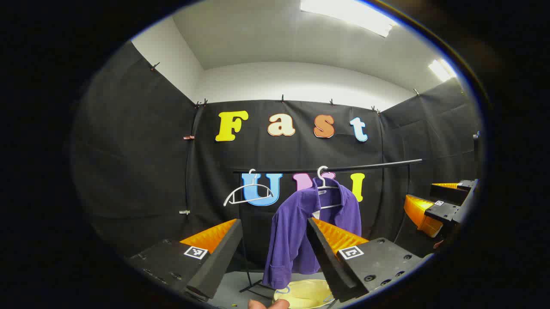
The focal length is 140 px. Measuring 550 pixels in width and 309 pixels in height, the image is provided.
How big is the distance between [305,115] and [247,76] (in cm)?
117.9

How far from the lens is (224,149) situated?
42.49 inches

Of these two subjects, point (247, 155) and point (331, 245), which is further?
point (247, 155)

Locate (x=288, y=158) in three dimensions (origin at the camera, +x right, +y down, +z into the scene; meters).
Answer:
(0.113, 0.016, 1.091)

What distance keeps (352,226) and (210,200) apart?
1.029 meters

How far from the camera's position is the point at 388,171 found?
99.0 centimetres

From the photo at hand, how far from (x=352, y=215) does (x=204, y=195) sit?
1.062 metres

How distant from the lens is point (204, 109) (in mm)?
1154

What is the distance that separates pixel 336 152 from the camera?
111.7 cm

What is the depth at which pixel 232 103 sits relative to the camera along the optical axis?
119.2 centimetres

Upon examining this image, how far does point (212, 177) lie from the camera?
1.026 meters

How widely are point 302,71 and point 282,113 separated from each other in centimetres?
107.9

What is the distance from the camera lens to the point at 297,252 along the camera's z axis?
0.443 m

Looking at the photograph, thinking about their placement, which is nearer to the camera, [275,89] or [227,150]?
[227,150]

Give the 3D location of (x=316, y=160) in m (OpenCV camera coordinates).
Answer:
(0.343, 0.033, 1.093)

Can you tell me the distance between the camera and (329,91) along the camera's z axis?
1.470 metres

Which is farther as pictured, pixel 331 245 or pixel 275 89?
pixel 275 89
